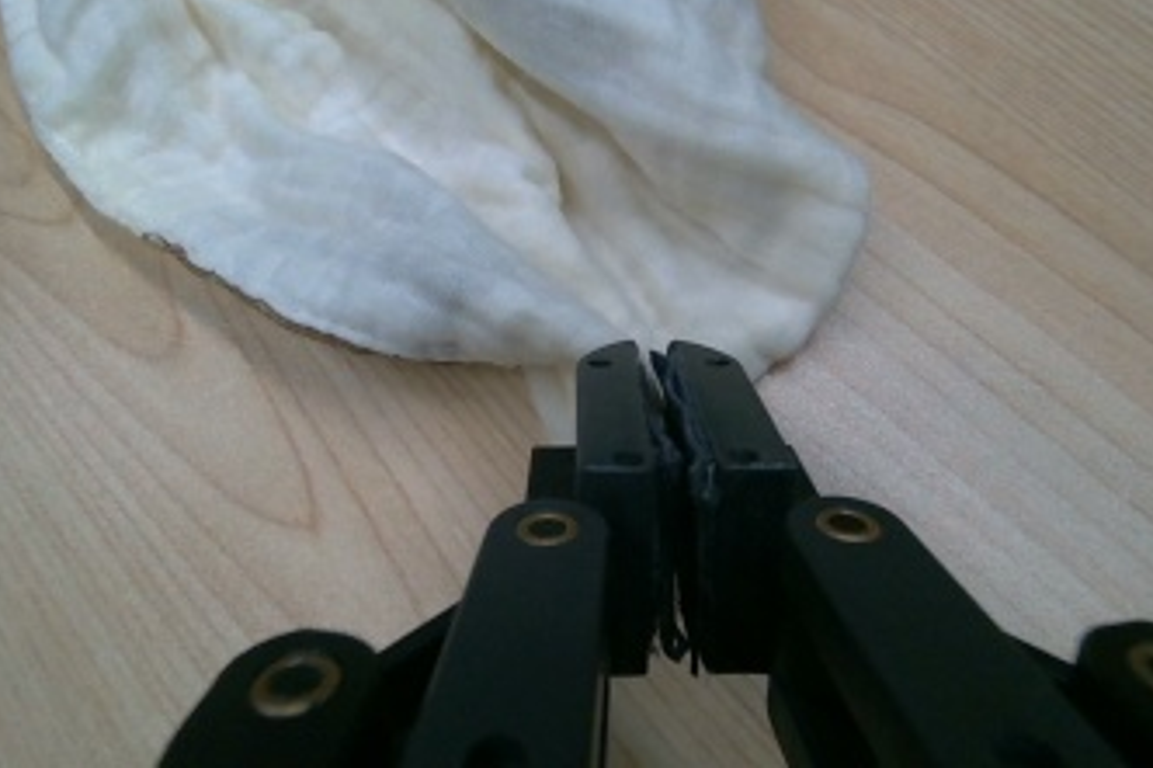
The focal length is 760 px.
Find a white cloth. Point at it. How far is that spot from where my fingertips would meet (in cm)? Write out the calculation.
Where the fingertips would meet: at (648, 394), depth: about 11.2 cm
White cloth: at (453, 133), depth: about 12.5 cm
Forward = object depth - fingertip depth = 12.5 - 11.2 = 1.3 cm
Right of the fingertips: about -3.1 cm
Down from the fingertips: about -4.2 cm
Total distance = sqrt(forward^2 + right^2 + down^2) = sqrt(1.3^2 + (-3.1)^2 + (-4.2)^2) = 5.4 cm
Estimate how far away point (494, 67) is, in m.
0.13
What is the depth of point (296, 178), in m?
0.12
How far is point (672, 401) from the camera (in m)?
0.09
